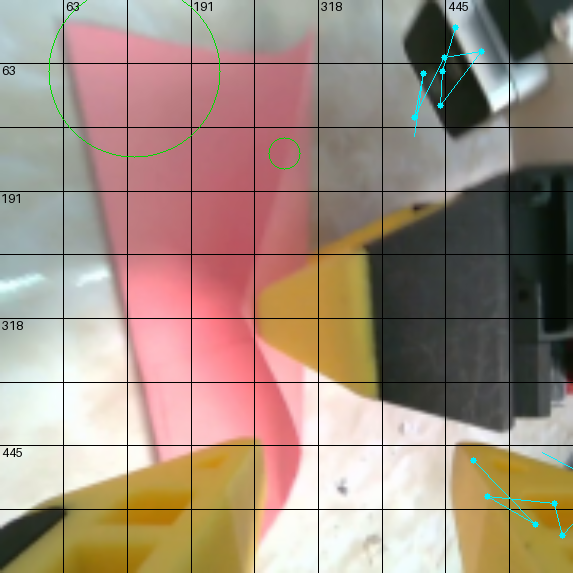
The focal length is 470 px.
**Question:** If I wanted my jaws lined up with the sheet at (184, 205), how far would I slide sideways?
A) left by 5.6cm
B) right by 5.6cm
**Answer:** A)

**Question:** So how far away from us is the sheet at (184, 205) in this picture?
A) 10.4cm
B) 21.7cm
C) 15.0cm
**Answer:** C)

